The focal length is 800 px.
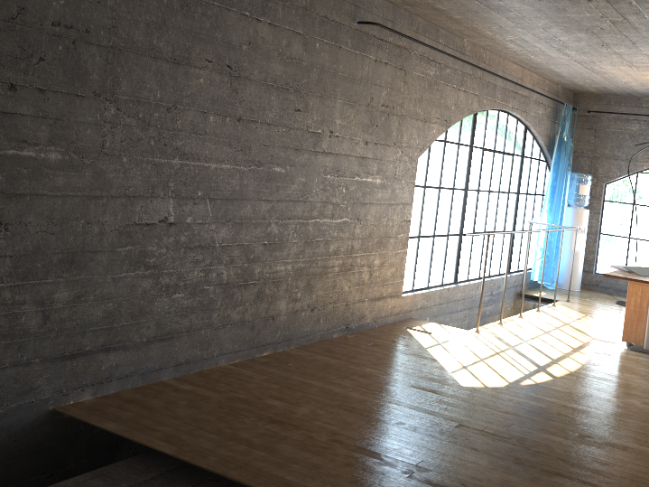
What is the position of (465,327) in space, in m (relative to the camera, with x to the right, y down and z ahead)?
(1.42, 0.84, 8.08)

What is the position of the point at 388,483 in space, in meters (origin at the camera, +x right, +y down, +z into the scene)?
(0.27, 0.98, 3.39)

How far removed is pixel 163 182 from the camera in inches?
165

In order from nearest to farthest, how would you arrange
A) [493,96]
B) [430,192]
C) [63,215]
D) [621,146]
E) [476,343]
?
[63,215] < [476,343] < [493,96] < [621,146] < [430,192]

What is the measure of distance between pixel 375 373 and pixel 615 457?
156 centimetres

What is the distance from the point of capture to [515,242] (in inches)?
842

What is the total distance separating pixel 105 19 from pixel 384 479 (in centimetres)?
241

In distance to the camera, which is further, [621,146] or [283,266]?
[621,146]

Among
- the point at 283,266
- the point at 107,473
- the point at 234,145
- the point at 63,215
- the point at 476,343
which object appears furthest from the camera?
the point at 476,343

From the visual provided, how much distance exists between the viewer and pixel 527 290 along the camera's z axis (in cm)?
952

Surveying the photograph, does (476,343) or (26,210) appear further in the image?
(476,343)

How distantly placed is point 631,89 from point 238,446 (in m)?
7.35

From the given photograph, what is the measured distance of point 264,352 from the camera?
522 cm

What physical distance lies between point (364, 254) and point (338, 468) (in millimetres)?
2765

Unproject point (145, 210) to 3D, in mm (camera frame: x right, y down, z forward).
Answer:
(-912, -170, 4124)

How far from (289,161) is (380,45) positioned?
1.36 m

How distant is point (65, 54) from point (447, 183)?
95.6 feet

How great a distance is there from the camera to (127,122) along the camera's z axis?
3917 mm

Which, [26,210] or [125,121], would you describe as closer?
[26,210]

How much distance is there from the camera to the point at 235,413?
4.05 meters

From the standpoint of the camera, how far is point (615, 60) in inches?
285

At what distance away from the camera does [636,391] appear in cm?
533

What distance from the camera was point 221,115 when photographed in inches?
176
